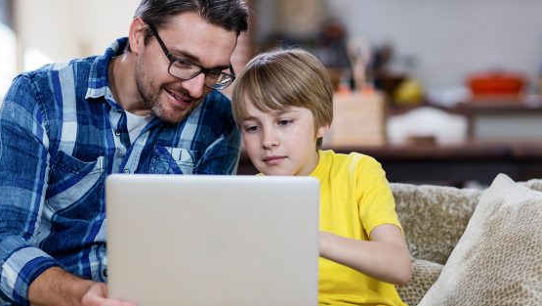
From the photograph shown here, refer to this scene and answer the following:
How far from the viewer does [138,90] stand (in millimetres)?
1846

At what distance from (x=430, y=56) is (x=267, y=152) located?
563 cm

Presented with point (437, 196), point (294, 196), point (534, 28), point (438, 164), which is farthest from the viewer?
point (534, 28)

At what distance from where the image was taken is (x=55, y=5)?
6.98 m

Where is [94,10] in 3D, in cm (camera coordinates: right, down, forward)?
(-147, -118, 707)

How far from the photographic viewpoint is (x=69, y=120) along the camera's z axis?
5.82 ft

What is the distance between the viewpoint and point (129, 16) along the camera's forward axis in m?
7.04

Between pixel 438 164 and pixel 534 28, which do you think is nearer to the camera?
pixel 438 164

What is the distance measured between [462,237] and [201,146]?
0.62 m

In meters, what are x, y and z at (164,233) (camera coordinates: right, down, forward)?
(-0.16, 0.12, 1.24)

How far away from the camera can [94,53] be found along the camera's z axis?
7032 millimetres

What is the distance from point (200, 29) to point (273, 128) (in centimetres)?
31

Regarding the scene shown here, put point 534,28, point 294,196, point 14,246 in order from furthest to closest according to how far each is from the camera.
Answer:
point 534,28
point 14,246
point 294,196

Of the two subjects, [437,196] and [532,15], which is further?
[532,15]

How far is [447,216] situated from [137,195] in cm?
106

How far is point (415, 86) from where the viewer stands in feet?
21.8

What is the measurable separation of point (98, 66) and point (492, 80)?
4631 millimetres

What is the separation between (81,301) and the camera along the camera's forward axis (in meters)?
1.38

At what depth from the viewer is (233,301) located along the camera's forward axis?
1.26 metres

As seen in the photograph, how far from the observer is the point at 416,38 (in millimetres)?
7019

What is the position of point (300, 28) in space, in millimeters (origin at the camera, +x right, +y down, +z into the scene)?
(246, -1040, 7116)

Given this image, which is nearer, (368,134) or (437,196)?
(437,196)

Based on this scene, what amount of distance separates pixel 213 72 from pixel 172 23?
0.14m
